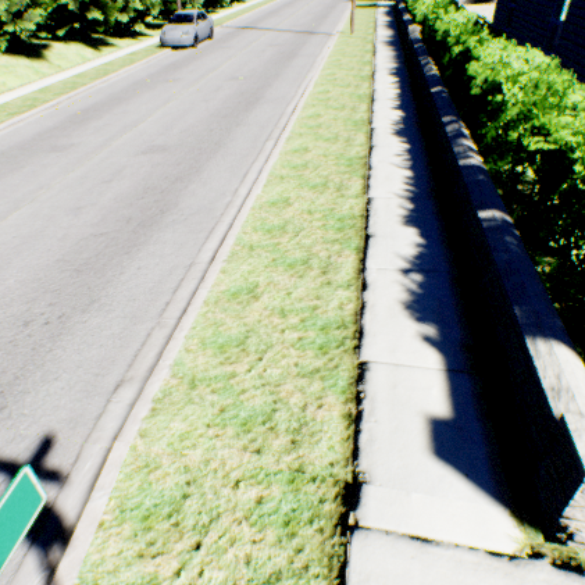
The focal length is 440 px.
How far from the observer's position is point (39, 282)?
611 cm

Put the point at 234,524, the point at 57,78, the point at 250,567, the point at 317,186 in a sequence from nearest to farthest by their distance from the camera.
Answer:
the point at 250,567 → the point at 234,524 → the point at 317,186 → the point at 57,78

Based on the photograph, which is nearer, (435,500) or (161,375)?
(435,500)

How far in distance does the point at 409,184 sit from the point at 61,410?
675 centimetres

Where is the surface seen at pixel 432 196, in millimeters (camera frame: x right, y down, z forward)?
(2352, -1645, 7857)

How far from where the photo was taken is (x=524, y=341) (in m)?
4.01

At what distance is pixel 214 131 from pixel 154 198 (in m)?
4.18

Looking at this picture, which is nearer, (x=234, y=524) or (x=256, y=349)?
(x=234, y=524)

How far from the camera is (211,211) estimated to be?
7843mm

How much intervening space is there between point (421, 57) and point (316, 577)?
14997mm

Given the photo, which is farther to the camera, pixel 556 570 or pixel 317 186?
pixel 317 186

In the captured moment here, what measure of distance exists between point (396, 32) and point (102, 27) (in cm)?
1565

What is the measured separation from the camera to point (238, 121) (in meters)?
12.3

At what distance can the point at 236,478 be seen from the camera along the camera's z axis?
3.65 meters

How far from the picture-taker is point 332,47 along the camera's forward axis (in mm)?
21084

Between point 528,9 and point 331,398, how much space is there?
15.4 metres

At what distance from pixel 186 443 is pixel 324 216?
4563 millimetres

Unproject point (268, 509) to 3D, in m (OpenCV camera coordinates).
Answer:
(-0.20, 1.67, 3.45)

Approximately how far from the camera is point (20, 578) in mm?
3077

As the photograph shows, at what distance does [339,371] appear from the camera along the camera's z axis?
15.1 ft

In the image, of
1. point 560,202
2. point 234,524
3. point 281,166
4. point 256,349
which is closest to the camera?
point 234,524

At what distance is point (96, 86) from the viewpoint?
17.2m

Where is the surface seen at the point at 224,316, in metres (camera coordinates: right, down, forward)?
(-0.84, 0.28, 5.32)
